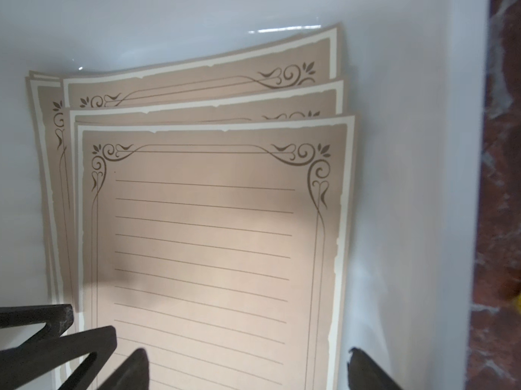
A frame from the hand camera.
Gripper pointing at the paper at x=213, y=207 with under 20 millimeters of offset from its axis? No.
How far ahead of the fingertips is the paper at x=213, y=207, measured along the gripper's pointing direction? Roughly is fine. 8 centimeters.
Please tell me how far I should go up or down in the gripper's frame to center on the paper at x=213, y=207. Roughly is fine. 2 centimeters up.
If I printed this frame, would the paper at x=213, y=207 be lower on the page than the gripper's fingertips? No.
